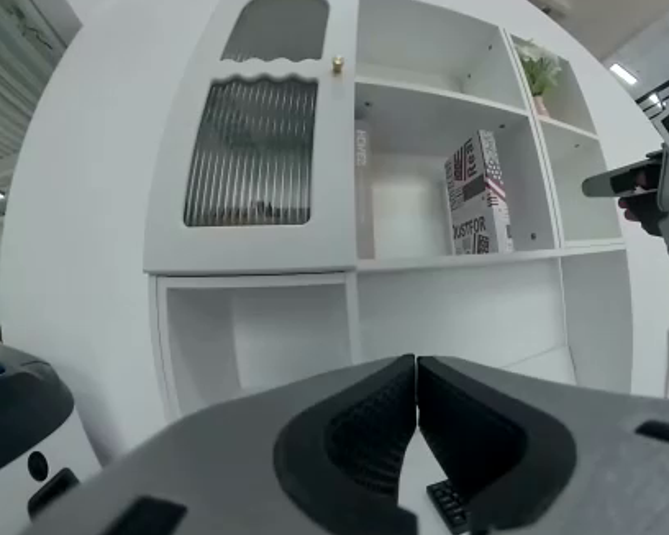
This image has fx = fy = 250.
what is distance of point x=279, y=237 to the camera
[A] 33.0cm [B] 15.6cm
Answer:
[A]
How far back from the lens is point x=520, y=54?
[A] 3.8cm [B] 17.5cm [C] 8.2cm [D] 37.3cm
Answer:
[D]
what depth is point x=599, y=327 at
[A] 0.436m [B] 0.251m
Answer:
[A]
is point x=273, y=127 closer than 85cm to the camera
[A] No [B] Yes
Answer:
[B]
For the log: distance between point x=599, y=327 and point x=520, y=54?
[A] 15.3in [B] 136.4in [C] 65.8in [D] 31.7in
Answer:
[D]
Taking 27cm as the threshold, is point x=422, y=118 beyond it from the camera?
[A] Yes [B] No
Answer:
[A]
